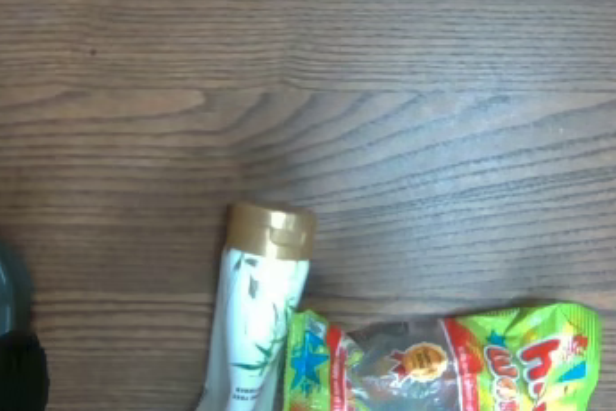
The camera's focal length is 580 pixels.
| the packet at column 438, row 397 distance from viewpoint | 31 centimetres |
| the gold cap at column 272, row 229 aperture needed | 3 centimetres |
| approx. length of the gold cap at column 272, row 229 | 5 centimetres |
